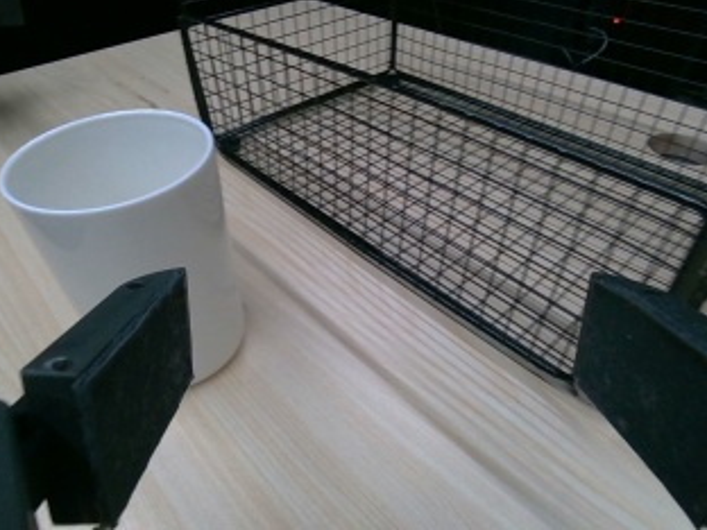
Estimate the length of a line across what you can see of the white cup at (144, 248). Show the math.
True size ~ 6.0 cm
Edges: (50, 265), (226, 234)
Size in the image = sqrt((226 - 50)**2 + (265 - 234)**2) = 179 px
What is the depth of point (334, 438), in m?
0.201
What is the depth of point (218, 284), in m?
0.198
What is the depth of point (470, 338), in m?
0.238
